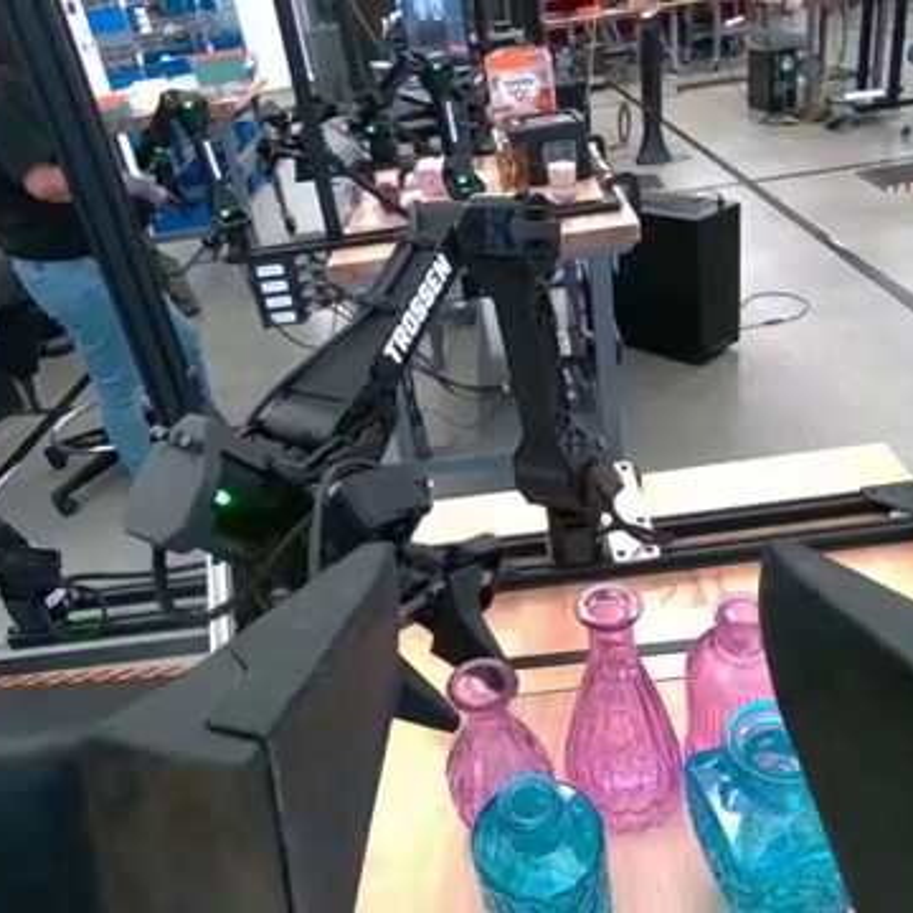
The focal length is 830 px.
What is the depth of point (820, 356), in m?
3.023
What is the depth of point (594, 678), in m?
0.491
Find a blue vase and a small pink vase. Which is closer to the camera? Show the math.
Blue vase: pixel (536, 833), depth ≈ 38.2 cm
Small pink vase: pixel (729, 673), depth ≈ 45.7 cm
Comparison: 38.2 < 45.7
Closer: blue vase
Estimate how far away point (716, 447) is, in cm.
261.6
